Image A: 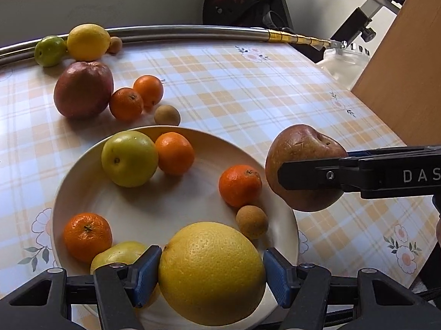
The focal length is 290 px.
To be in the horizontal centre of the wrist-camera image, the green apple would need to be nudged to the right.
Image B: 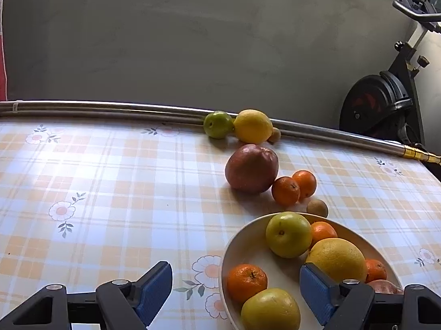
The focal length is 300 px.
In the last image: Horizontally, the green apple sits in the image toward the right.
